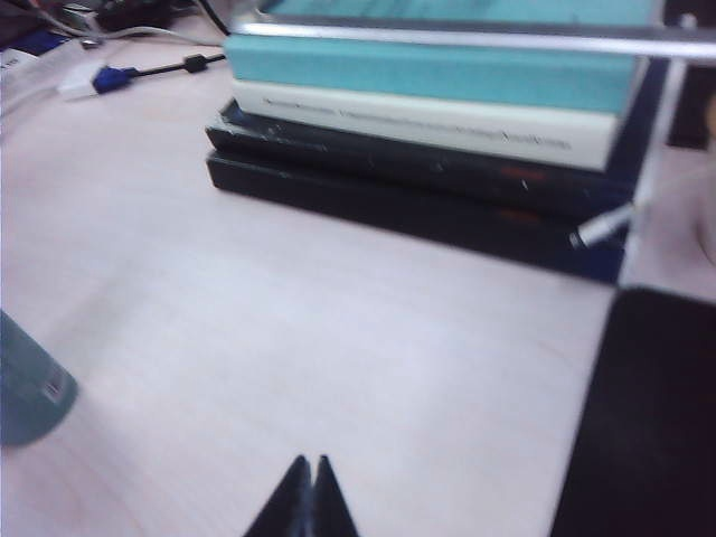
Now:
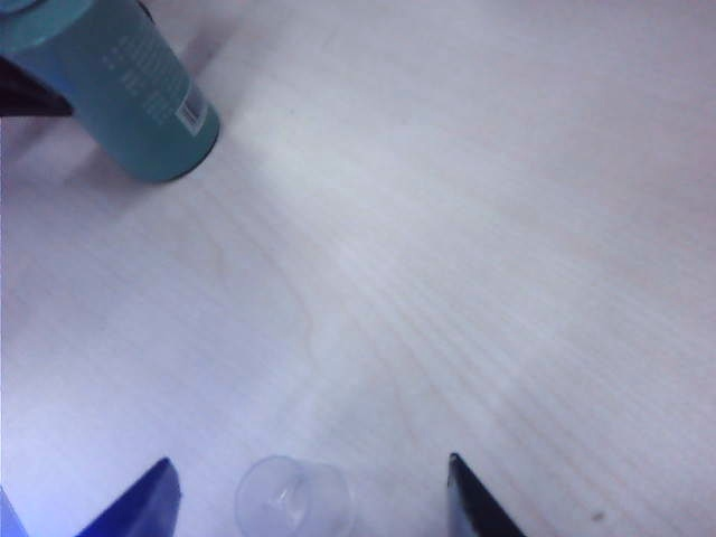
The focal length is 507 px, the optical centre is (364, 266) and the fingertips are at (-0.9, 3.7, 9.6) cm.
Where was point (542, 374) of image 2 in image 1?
out of view
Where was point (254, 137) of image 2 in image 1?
[108, 397]
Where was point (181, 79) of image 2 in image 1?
[45, 365]
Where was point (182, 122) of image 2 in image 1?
[46, 396]
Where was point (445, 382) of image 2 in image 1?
out of view
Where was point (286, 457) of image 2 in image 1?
out of view
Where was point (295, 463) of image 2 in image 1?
out of view
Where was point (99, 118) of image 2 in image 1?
out of view
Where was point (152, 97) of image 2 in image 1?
[23, 384]
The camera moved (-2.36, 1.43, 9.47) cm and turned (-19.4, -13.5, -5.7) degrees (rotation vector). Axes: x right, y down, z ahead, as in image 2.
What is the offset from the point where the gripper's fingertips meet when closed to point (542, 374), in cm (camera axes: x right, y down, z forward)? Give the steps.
In image 1: out of view, so can't triangulate
Depth ~ 13.7 cm
Right of the camera = (x - centre x) * depth / focal length = (542 - 364) * 13.7 / 507 = 4.8 cm
Down from the camera = (y - centre y) * depth / focal length = (374 - 266) * 13.7 / 507 = 2.9 cm
Offset = (right, down, depth) - fingertips = (4.8, 2.9, 13.7) - (-0.9, 3.7, 9.6) = (5.7, -0.8, 4.1) cm
If I closed now, would that point be between the fingertips? no
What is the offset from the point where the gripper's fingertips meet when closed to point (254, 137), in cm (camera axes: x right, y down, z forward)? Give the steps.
In image 1: (108, 397)
Lens distortion: small
Without the rotation = (108, 397) rotated by (19.4, 13.5, 5.7) degrees = (246, 201)
Parallax in y = 201 - 137 = 64 px
Pixels from centre = 201 - 266 = -65 px
Depth = (focal length * move down - pixels from centre * move ahead) / parallax = (507 * 1.43 - (-65) * 9.47) / 64 = (725.01 - (-615.55)) / 64 = 1340.56 / 64 = 20.9 cm
Right of the camera = (x - centre x) * depth / focal length = (254 - 364) * 20.9 / 507 = -4.5 cm
Down from the camera = (y - centre y) * depth / focal length = (137 - 266) * 20.9 / 507 = -5.3 cm
Offset = (right, down, depth) - fingertips = (-4.5, -5.3, 20.9) - (-0.9, 3.7, 9.6) = (-3.6, -9.0, 11.3) cm
If I closed now, would that point be between the fingertips? no
